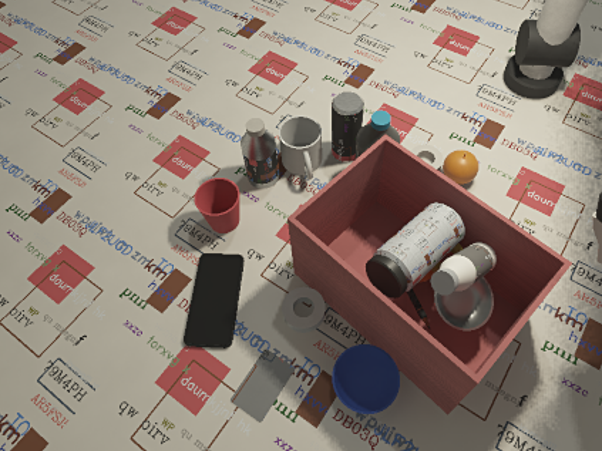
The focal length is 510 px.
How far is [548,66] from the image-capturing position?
0.944 meters

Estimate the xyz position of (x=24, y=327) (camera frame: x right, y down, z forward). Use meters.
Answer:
(-0.419, 0.155, 0.802)

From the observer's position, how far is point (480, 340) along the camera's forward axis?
2.483 ft

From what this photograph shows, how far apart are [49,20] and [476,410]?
1.198 metres

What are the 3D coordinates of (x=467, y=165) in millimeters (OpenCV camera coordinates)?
(282, -101, 855)

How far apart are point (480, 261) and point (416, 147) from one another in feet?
1.065

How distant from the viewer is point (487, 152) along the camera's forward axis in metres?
0.931

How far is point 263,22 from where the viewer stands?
3.759ft

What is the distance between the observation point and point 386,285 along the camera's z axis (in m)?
0.665

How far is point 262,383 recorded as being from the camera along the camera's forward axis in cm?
74.4

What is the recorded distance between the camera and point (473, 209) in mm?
697

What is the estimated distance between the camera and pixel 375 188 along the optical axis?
838 millimetres

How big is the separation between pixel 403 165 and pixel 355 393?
330mm

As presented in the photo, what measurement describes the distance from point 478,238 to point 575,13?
1.456ft
